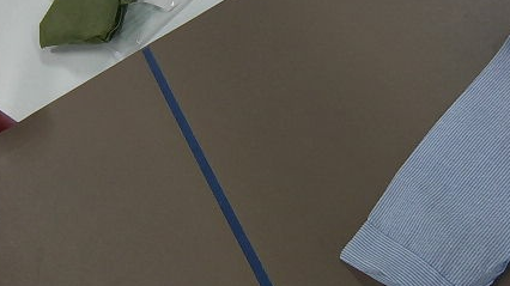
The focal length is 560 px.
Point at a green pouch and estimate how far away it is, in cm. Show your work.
Position in the image: (85, 14)
Opposite edges: (46, 14), (126, 9)
Apparent size = sqrt((126 - 46)^2 + (14 - 9)^2) = 80 px
Physical size: about 12.4 cm
Distance from the camera = focal length * physical size / apparent size = 560 * 12.4 / 80 = 86.8 cm
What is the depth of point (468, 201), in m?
0.51
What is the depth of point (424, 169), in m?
0.54
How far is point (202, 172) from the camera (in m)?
0.58
